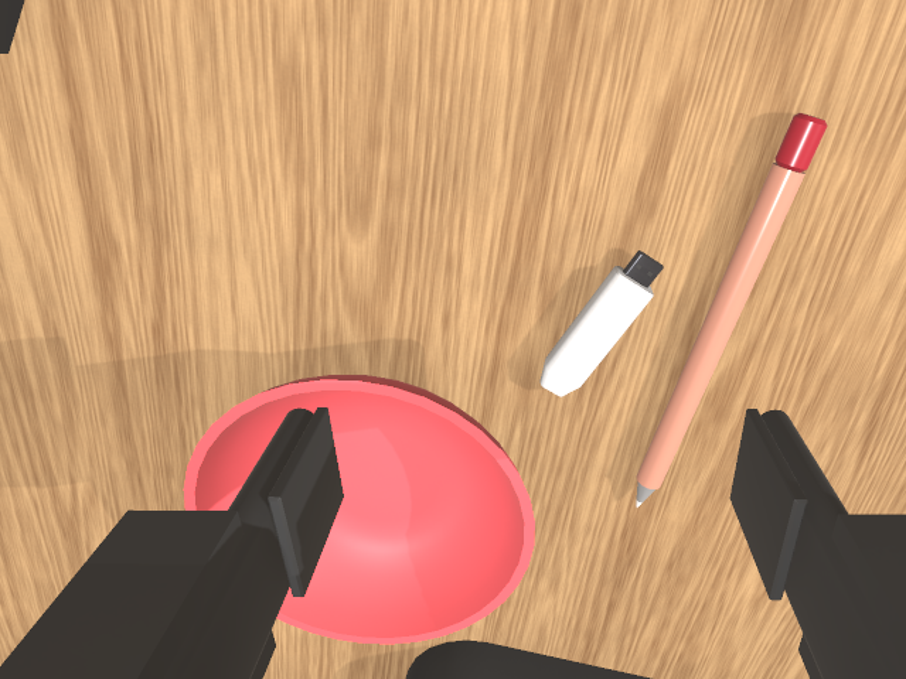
Query: Tell the distance of the fingers tips to the bowl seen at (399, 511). Measure in centimetres. Reply in plain English.
Result: I'd put it at 9 centimetres.
Query: how about the pen, up or down from the gripper's centerline in the gripper cam? Reply in plain English.
Result: Direction: up.
Query: how much further forward from the fingertips to the plug
Measure in centimetres. Reply in plain English.
Result: Looks like 4 centimetres.
